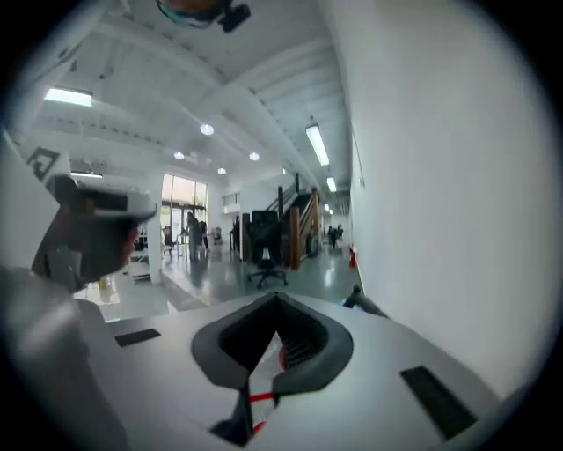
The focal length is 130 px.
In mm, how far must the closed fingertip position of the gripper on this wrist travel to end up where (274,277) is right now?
2200

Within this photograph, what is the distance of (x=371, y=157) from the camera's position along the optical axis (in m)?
0.83

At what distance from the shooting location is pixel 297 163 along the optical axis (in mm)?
2923

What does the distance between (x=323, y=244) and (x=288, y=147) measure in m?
3.31

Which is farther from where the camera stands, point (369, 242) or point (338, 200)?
point (338, 200)

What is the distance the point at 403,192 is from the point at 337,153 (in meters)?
2.87

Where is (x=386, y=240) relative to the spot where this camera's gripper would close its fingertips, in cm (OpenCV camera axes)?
(63.3, 2.3, 56.3)

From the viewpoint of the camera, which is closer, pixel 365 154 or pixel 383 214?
pixel 383 214

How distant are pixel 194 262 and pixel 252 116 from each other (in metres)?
3.33

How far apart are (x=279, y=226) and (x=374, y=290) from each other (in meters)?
1.19

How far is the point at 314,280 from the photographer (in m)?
2.03

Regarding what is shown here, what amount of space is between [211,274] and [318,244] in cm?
306.8

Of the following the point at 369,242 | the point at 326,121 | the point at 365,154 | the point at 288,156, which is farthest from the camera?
the point at 288,156

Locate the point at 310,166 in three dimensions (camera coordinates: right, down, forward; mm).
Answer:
(816, -1666, 3404)

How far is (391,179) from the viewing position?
511 mm

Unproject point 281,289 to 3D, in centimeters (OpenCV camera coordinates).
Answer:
(0.0, 84.1, 173.6)

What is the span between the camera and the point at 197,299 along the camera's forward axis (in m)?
1.32

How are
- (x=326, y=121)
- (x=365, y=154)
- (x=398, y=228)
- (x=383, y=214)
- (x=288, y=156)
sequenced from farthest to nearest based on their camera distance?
(x=288, y=156), (x=326, y=121), (x=365, y=154), (x=383, y=214), (x=398, y=228)

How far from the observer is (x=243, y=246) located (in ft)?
10.66

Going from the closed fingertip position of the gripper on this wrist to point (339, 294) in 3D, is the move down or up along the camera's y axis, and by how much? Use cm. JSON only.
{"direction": "down", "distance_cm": 77.6}

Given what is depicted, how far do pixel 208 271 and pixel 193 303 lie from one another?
1.15 meters

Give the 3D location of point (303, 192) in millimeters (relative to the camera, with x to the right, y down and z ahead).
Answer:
(991, -1539, 5618)

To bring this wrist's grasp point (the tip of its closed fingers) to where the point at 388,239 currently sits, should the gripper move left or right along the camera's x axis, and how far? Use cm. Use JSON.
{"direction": "right", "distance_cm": 61.4}

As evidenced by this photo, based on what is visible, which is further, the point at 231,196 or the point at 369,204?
the point at 231,196

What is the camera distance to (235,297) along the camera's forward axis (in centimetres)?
146.3

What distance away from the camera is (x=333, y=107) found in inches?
58.93

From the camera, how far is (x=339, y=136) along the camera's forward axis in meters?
2.10
